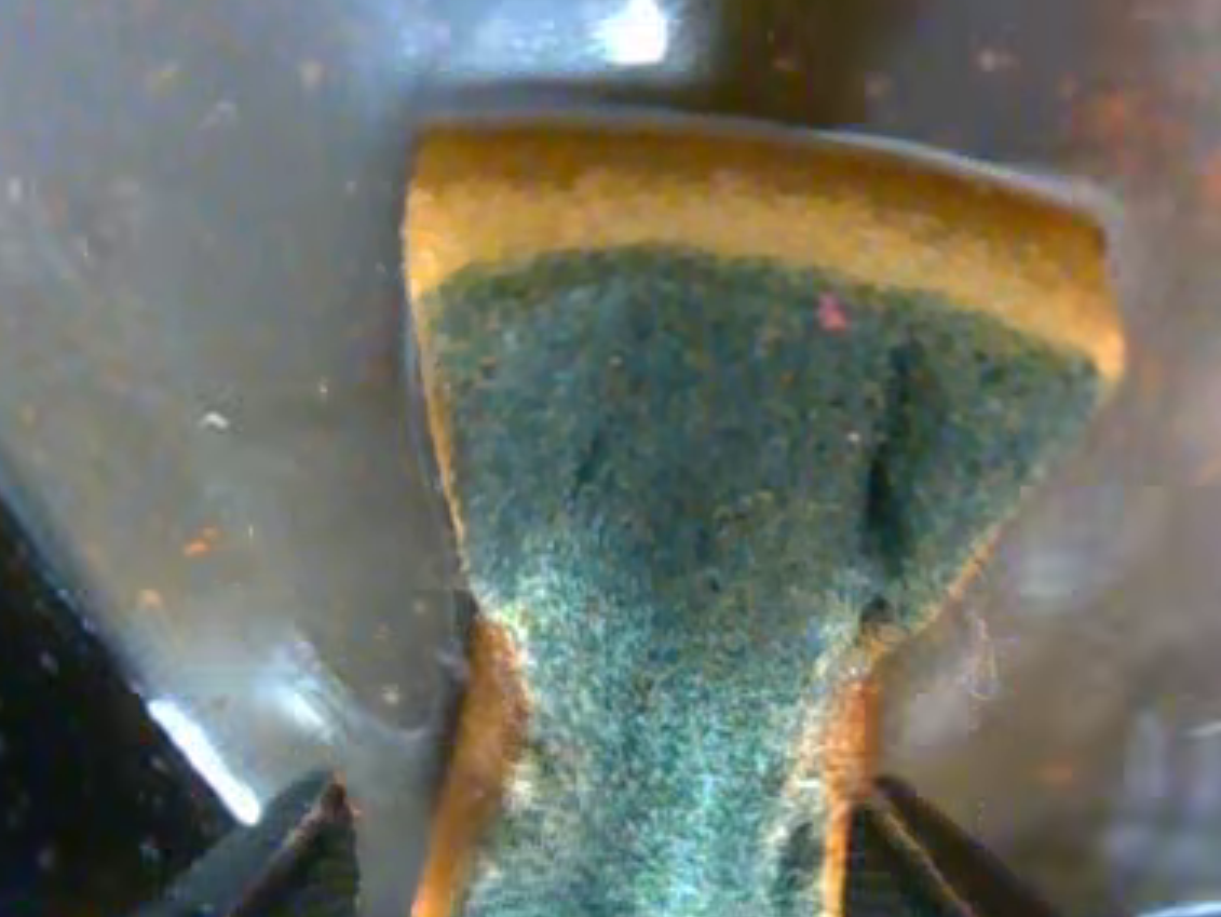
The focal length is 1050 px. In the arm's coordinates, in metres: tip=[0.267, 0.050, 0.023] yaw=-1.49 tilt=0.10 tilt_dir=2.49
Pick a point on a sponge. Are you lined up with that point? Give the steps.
Sponge: at (753, 481)
Going straight down, the gripper lands at: (610, 653)
Gap right in the picture ≈ 0.012 m
Gap up in the picture ≈ 0.034 m
Picture right, in the arm's axes = (cos(yaw), sin(yaw)) = (cos(-1.49), sin(-1.49)) = (0.081, -0.997)
Picture up, in the arm's axes = (-sin(yaw), cos(yaw)) = (0.997, 0.081)
Move = gap right × picture right + gap up × picture up = 0.012 × (0.081, -0.997) + 0.034 × (0.997, 0.081) = (0.035, -0.009) m
Target = tip + move = (0.267, 0.050) + (0.035, -0.009) = (0.302, 0.041) m
Distance to move = √(0.035² + (-0.009)²) = 0.036 m
Lined up (within 0.02 m)? 0.036 ≥ 0.02, so no
